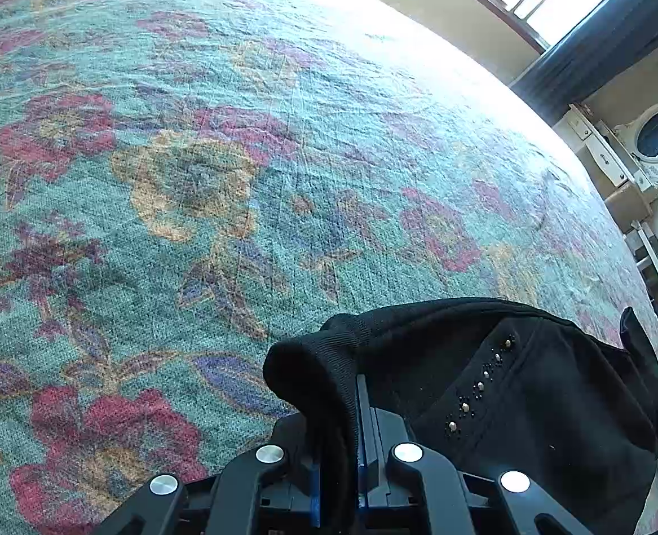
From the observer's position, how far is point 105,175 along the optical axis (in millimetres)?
138

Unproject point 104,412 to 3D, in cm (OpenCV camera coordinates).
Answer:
(-7.7, 4.7, 9.0)

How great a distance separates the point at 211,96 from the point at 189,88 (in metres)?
0.018

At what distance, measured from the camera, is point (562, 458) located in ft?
0.522

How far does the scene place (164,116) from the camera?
177mm

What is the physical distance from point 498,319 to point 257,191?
0.162 metres

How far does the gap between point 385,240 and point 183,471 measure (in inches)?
6.40

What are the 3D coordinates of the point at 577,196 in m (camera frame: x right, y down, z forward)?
(0.623, -0.196, 0.692)

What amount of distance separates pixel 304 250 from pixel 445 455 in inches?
4.69

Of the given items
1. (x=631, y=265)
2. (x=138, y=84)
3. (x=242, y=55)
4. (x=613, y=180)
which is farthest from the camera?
(x=613, y=180)

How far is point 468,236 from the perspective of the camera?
0.858ft

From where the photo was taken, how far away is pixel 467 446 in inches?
5.43

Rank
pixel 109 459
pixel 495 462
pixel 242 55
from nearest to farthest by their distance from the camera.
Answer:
pixel 109 459, pixel 495 462, pixel 242 55

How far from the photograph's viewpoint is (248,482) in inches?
2.54

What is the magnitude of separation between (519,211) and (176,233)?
37.2 cm

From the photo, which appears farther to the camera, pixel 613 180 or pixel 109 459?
pixel 613 180

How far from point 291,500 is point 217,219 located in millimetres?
127

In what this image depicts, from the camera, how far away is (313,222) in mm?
184

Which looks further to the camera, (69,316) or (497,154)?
(497,154)

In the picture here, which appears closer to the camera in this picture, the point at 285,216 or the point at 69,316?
the point at 69,316

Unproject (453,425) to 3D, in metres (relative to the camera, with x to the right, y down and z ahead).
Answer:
(0.058, 0.073, 0.140)

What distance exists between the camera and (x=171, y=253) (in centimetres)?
13.5

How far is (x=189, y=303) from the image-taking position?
5.05 inches
